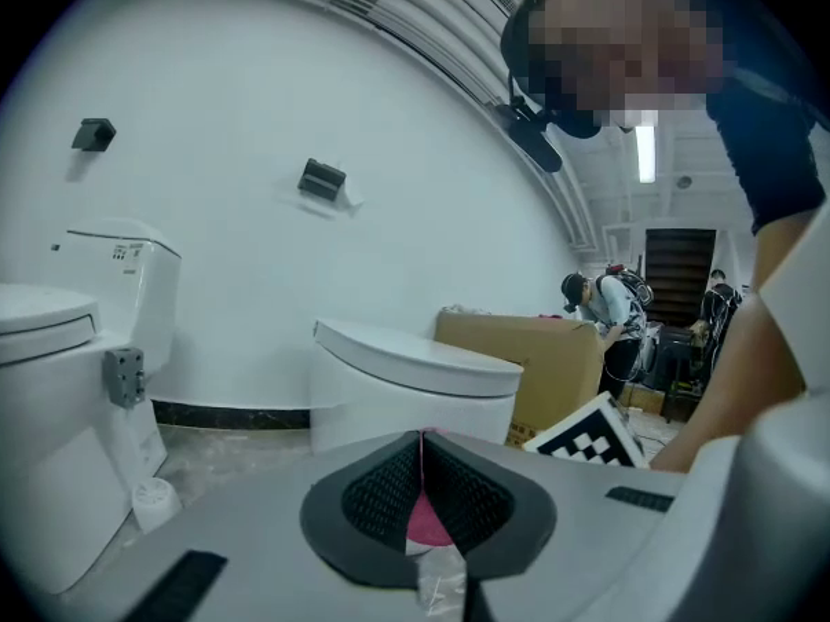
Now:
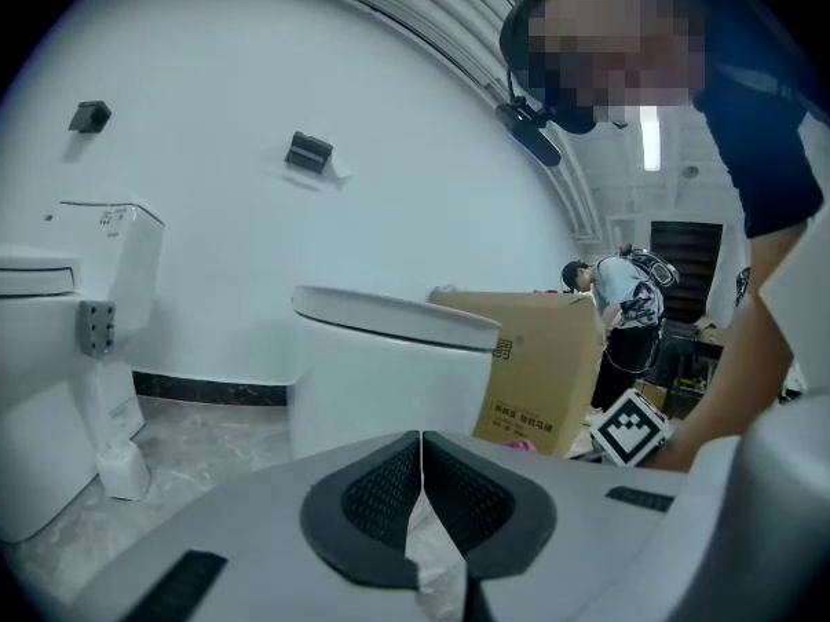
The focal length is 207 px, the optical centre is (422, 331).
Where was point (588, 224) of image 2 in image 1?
[584, 234]
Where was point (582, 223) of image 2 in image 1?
[579, 234]
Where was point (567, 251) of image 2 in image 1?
[565, 261]
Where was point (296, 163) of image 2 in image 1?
[310, 190]
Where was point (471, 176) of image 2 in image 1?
[474, 197]
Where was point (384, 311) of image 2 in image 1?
[441, 376]
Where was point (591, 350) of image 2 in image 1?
[592, 369]
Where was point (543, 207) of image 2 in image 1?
[541, 221]
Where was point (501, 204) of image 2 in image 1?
[502, 222]
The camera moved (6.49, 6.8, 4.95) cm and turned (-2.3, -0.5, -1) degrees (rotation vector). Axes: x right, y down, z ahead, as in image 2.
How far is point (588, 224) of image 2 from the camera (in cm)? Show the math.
Same point in image 1: (584, 234)
Lens distortion: too large to triangulate
Depth ≈ 263.5 cm
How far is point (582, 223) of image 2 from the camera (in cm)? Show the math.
Same point in image 1: (579, 234)
Lens distortion: too large to triangulate
Depth ≈ 266.0 cm
